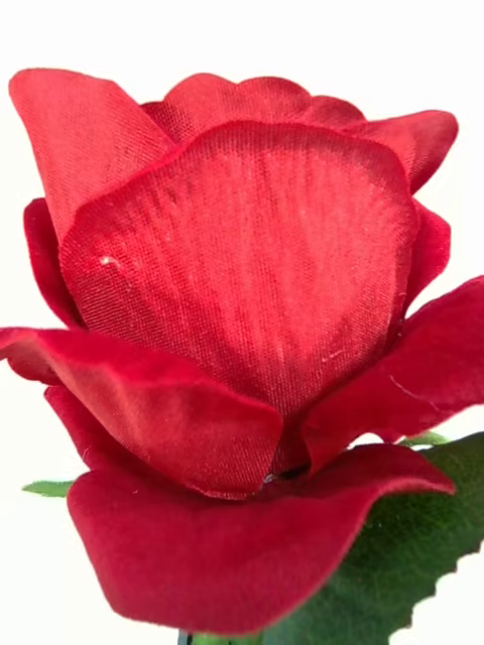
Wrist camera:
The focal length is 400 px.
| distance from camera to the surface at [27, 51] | 0.19 m |
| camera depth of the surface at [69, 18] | 0.20 m |
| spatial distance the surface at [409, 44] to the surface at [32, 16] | 0.21 m |
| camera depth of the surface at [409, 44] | 0.24 m |
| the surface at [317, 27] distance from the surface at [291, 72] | 0.03 m |
